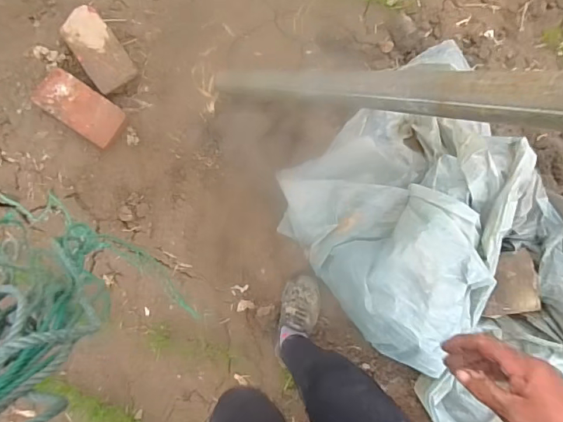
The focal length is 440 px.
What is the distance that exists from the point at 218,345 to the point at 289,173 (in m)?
0.472

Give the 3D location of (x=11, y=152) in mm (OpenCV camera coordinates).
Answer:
(-691, -149, 1068)

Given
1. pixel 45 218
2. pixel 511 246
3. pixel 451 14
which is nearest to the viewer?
pixel 511 246

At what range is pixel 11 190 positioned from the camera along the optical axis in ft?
3.485

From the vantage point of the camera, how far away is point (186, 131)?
114.9 cm

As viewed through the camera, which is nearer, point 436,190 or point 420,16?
point 436,190

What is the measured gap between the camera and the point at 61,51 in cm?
106.3

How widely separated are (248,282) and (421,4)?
878 millimetres

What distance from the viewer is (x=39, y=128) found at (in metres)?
1.057

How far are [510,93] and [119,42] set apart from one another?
967 millimetres

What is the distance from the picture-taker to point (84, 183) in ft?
3.540

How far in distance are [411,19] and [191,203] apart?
0.767m

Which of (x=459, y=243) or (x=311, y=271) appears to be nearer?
(x=459, y=243)

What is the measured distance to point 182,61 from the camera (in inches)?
45.48

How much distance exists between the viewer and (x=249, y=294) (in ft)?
3.728

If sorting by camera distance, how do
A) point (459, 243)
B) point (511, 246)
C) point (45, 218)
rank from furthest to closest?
1. point (45, 218)
2. point (511, 246)
3. point (459, 243)

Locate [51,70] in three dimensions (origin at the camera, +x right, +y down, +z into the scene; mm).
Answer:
(-565, -344, 1022)

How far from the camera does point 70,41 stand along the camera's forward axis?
40.36 inches

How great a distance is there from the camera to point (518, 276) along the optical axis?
3.166 ft

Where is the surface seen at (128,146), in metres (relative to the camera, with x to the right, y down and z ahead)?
(-0.388, -0.163, 1.080)

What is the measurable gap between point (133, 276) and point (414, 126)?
81.9 centimetres

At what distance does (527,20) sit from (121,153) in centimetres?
112.7

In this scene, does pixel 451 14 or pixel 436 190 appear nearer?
pixel 436 190
